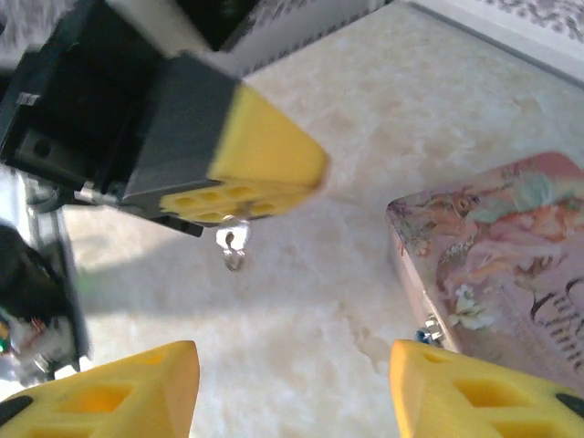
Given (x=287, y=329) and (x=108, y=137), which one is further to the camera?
(x=287, y=329)

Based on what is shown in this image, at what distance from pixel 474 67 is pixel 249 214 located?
553 millimetres

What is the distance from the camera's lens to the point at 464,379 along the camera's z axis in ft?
0.232

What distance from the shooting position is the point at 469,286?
0.937ft

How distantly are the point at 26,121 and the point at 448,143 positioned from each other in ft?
1.556

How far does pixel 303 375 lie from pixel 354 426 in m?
0.065

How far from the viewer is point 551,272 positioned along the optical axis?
279mm

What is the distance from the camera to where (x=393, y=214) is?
0.335 meters

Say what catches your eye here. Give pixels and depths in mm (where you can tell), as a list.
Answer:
- padlock (429, 330): 290 mm
- key (234, 248)

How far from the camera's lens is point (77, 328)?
43.5cm

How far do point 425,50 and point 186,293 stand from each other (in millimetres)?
540

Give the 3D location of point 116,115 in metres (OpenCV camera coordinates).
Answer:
(-0.067, -0.041, 0.137)

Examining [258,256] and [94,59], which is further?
[258,256]

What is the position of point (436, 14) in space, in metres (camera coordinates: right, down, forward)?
(0.270, -0.390, 0.663)

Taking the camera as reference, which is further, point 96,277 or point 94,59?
point 96,277

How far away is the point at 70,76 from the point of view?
12.0 cm

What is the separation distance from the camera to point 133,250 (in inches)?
19.05

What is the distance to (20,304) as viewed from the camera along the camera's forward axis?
0.407 m
